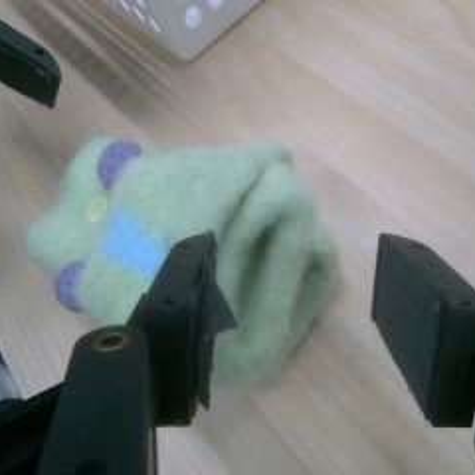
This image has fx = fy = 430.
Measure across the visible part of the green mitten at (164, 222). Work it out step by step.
Real size: about 10.7 cm
Edge pixels: (68, 173), (326, 304)
Size in pixels = sqrt((326 - 68)^2 + (304 - 173)^2) = 289 px
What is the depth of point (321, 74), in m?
0.202
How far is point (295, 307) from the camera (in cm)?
15.1
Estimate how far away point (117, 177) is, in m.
0.145
